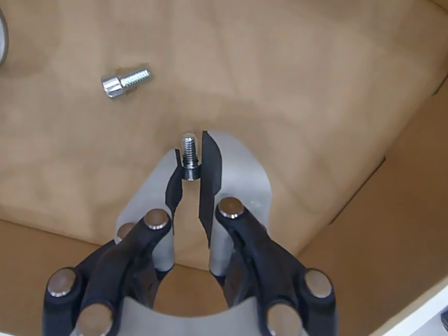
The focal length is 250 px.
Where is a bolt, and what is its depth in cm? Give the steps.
Pixel: (190, 156)
Edge pixels: (190, 133), (190, 180)
Size in the image = 180 - 133 = 47 px
True size: about 2.3 cm
Distance = focal length * true size / size in the image = 250 * 2.3 / 47 = 12.2 cm
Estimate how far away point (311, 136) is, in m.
0.144
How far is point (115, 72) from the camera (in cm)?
12.6
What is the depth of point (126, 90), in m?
0.125
